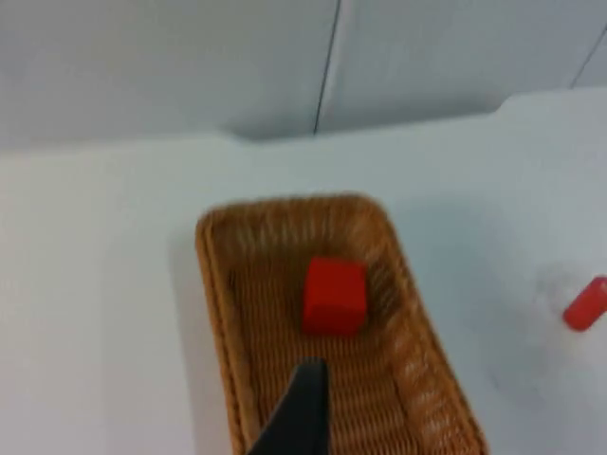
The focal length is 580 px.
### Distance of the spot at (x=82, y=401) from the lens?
48.5 cm.

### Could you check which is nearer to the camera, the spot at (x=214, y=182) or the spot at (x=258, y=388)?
The spot at (x=258, y=388) is closer to the camera.

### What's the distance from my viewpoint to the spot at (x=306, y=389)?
The camera is 10.6 cm from the spot at (x=306, y=389).

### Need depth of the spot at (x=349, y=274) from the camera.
Around 51.5 cm.

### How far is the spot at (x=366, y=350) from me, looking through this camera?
53.3 cm, roughly.

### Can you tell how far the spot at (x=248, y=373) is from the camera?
The depth is 50.0 cm.

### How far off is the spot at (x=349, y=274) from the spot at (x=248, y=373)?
Around 12.3 cm, point to point.

